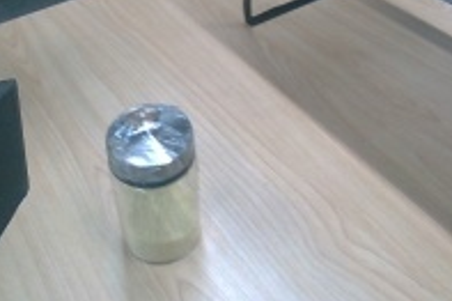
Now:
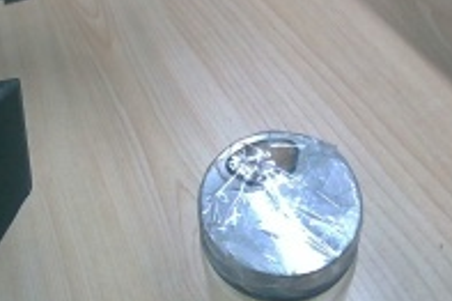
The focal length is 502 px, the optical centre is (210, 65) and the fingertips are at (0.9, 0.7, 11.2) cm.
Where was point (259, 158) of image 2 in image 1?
[139, 116]
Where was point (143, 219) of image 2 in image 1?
[72, 190]
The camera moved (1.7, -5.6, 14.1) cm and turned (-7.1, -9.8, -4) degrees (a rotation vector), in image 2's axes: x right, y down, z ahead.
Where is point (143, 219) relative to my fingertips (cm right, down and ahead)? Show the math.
In image 1: (72, 190)
Lens distortion: small
With the camera's turn undone = (72, 190) rotated by (7.1, 9.8, 4) degrees = (157, 116)
Parallax in y = 116 − 219 = -103 px
Pixels from centre = 116 − 65 = 51 px
Depth = (focal length × move down − pixels from centre × move ahead) / parallax = (502 × (-5.6) − 51 × 14.1) / (-103) = (-2811.2 − 719.1) / (-103) = -3530.3 / (-103) = 34.3 cm
Right of the camera = (x − centre x) × depth / focal length = (143 − 210) × 34.3 / 502 = -4.6 cm
Down from the camera = (y − centre y) × depth / focal length = (219 − 65) × 34.3 / 502 = 10.5 cm
From the fingertips = (right, down, depth) − fingertips = (-4.6, 10.5, 34.3) − (0.9, 0.7, 11.2) = (-5.5, 9.8, 23.1) cm
Is that point where the fingertips would close? no
